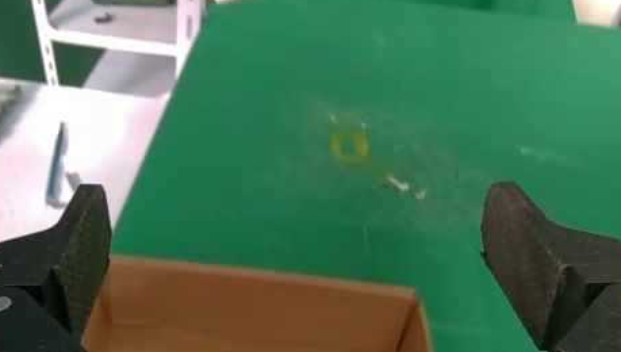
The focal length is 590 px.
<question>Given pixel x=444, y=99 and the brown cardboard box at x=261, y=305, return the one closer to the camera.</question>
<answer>The brown cardboard box at x=261, y=305</answer>
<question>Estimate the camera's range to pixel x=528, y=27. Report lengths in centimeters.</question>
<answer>71.5 centimeters</answer>
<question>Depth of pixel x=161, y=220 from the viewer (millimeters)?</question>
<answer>414 millimeters</answer>
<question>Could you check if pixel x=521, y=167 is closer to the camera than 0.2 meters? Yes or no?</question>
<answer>No</answer>
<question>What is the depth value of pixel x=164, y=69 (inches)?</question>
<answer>70.9 inches</answer>
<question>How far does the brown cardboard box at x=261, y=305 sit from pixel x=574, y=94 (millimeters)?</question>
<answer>436 millimeters</answer>
